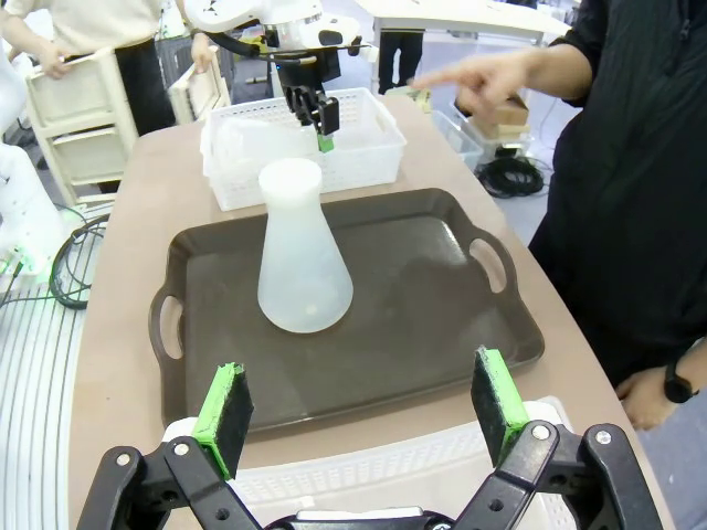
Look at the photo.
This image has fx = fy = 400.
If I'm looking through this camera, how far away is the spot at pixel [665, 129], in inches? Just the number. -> 12.1
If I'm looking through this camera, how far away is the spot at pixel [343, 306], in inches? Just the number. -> 16.3
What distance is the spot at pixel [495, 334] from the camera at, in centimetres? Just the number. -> 42.0
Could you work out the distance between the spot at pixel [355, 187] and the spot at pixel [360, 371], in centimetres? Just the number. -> 29.9
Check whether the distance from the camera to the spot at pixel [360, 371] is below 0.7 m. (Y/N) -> Y
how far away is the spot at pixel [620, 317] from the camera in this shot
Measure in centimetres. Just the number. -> 44.6
